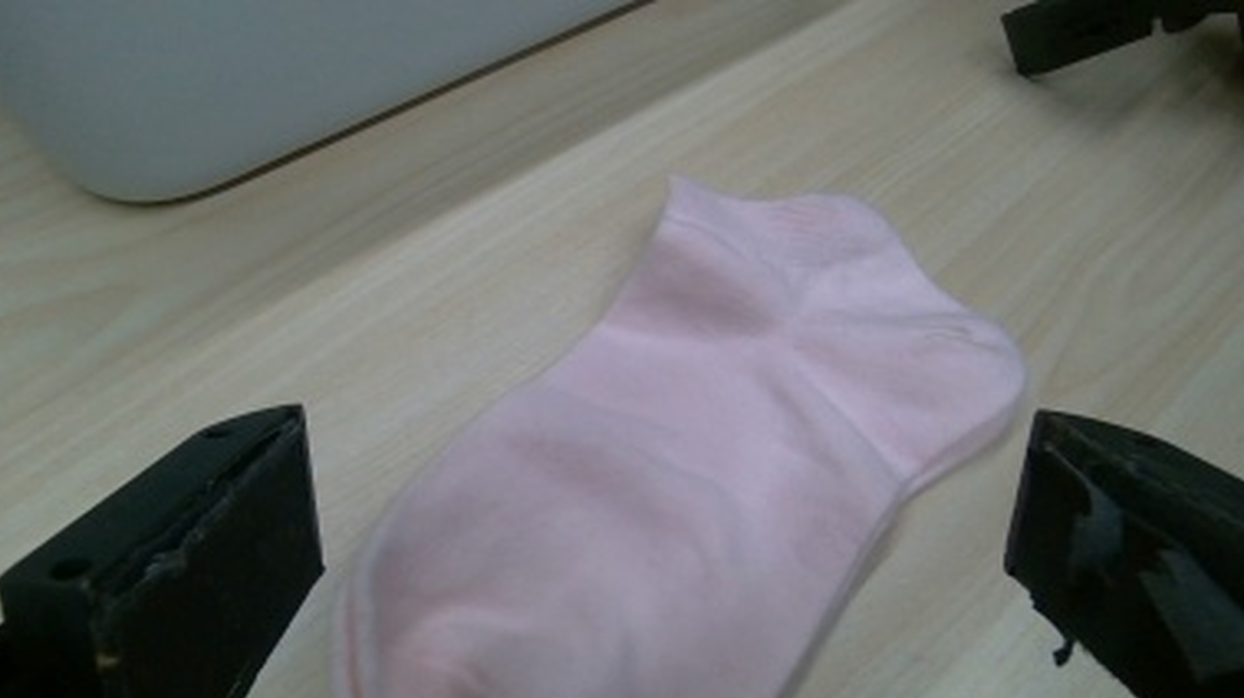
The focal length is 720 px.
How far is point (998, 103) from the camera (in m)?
0.253
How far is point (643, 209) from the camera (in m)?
0.209
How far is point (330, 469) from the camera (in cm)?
16.0
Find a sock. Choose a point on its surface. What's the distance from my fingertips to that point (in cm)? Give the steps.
Where the fingertips would meet: pixel (656, 443), depth ≈ 11.4 cm
Sock: pixel (594, 597), depth ≈ 14.4 cm
Forward = object depth − fingertip depth = 14.4 − 11.4 = 3.0 cm
Right of the fingertips ≈ -1.0 cm
Down from the fingertips ≈ 3.3 cm
Distance = √(forward² + right² + down²) = √(3.0² + (-1.0)² + 3.3²) = 4.6 cm
